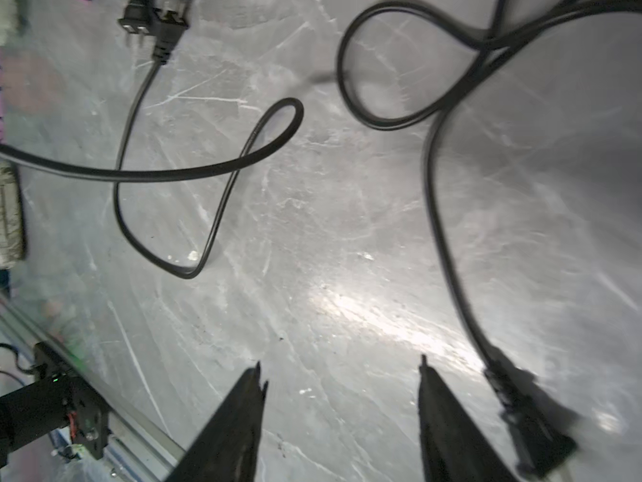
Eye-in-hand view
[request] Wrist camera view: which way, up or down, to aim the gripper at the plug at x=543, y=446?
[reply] down
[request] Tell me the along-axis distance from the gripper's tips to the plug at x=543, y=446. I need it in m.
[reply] 0.026
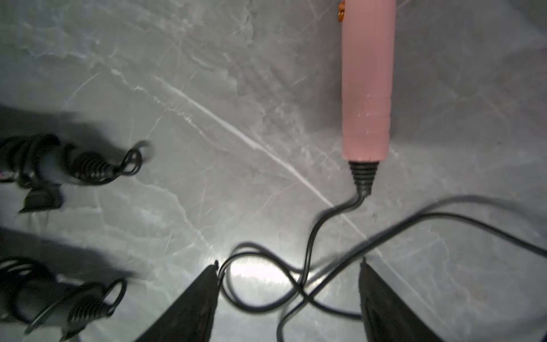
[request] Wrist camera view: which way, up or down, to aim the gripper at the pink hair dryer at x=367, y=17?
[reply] up
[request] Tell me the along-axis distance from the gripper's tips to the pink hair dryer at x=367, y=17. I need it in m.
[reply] 0.086
